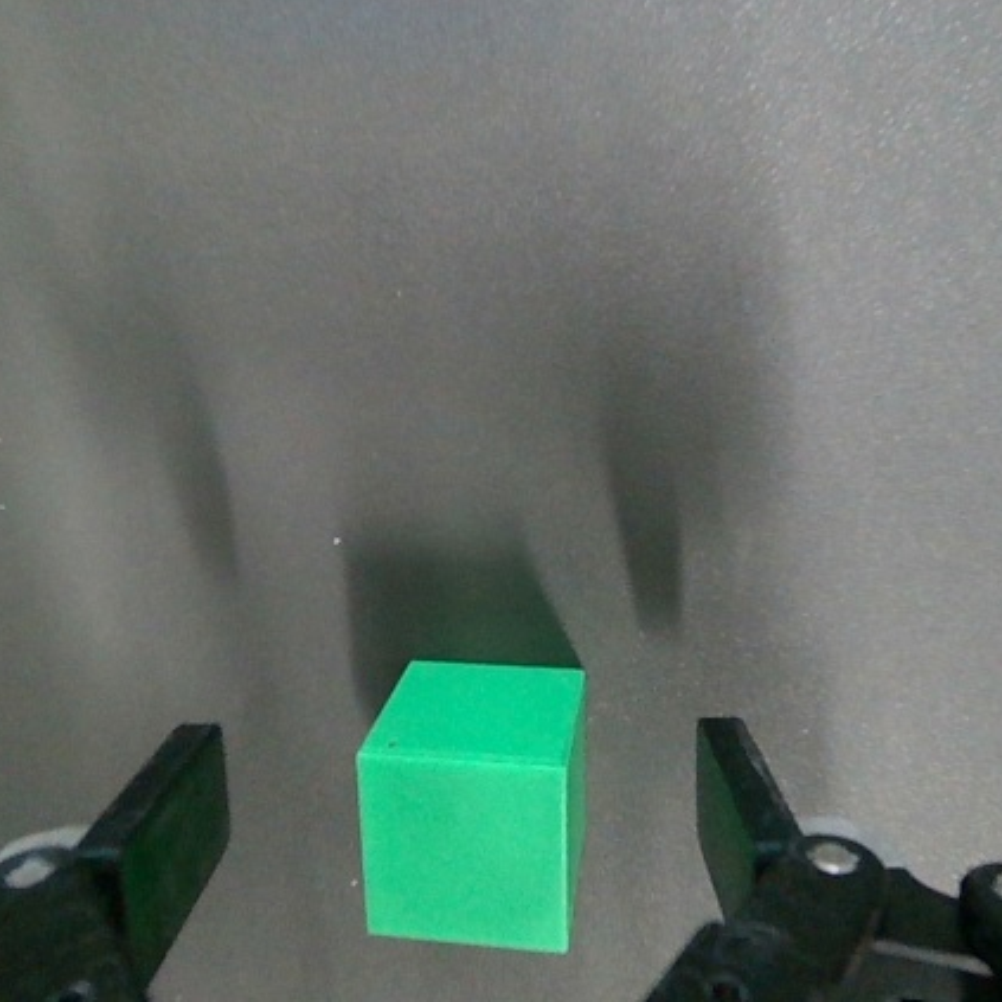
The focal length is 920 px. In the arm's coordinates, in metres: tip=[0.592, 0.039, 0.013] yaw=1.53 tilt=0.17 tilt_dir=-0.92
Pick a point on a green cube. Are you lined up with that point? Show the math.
Green cube: pixel (470, 763)
Spot straight below the gripper: (463, 790)
Offset right in the image ≈ 0.005 m
Offset up in the image ≈ 0.016 m
Image right, in the arm's axes = (cos(yaw), sin(yaw)) = (cos(1.53), sin(1.53)) = (0.041, 0.999)
Image up, in the arm's axes = (-sin(yaw), cos(yaw)) = (-0.999, 0.041)
Move = offset right * image right + offset up * image up = 0.005 * (0.041, 0.999) + 0.016 * (-0.999, 0.041) = (-0.016, 0.006) m
New position = tip + move = (0.592, 0.039) + (-0.016, 0.006) = (0.576, 0.045) m
Length of the move = sqrt((-0.016)^2 + 0.006^2) = 0.017 m
Lined up (within 0.02 m)? 0.017 < 0.02, so yes
